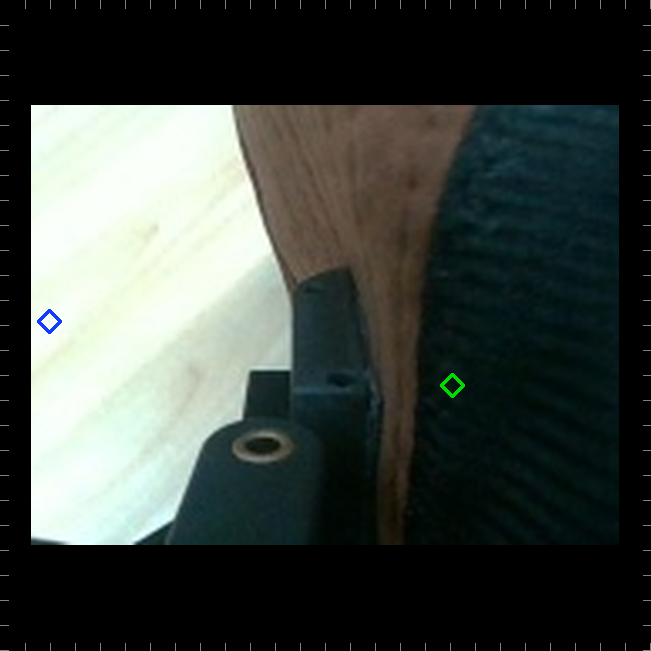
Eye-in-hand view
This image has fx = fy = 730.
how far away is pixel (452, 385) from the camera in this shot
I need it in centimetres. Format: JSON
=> {"answer_cm": 7.4}
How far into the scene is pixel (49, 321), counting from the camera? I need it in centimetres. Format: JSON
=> {"answer_cm": 27.6}
